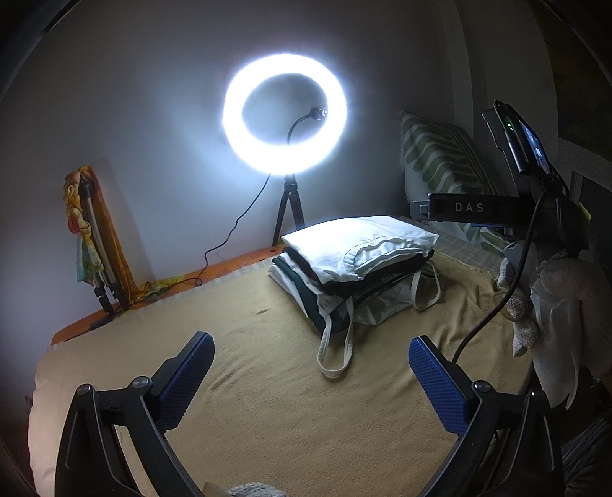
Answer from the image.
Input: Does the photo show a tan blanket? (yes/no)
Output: yes
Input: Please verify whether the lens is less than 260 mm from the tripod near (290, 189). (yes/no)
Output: no
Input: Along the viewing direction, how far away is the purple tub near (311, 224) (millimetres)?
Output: I don't see any purple tub in this image.
